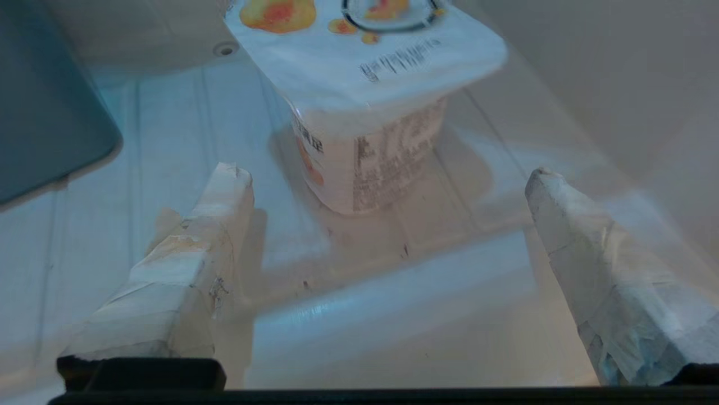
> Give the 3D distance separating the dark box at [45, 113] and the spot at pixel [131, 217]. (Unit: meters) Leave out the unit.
0.045
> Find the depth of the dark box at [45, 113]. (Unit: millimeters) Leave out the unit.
128
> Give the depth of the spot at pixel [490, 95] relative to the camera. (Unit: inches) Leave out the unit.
6.4
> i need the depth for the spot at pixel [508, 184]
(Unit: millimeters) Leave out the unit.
140
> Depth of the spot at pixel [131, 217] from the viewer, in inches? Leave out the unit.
5.6
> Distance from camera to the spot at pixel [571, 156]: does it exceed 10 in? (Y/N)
N
